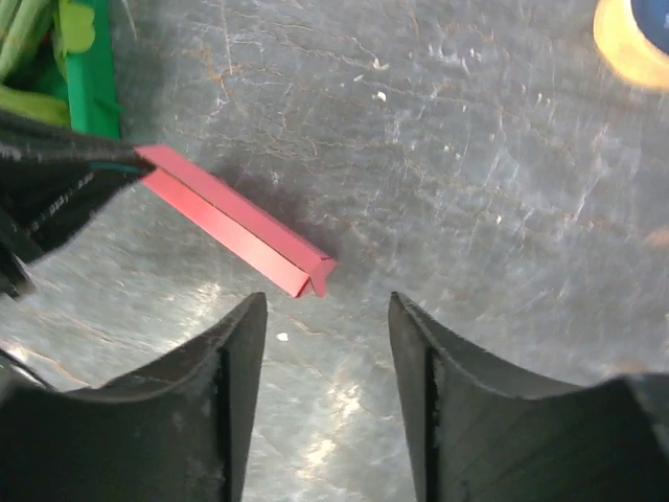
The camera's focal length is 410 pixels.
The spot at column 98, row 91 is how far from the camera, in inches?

12.1 inches

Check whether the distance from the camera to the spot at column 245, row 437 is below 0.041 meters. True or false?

false

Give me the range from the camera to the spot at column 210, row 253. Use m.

0.331 meters

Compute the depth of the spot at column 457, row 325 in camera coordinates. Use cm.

31.0 centimeters

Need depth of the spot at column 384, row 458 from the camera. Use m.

0.318 meters

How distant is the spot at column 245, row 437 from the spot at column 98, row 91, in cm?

31.6 centimeters

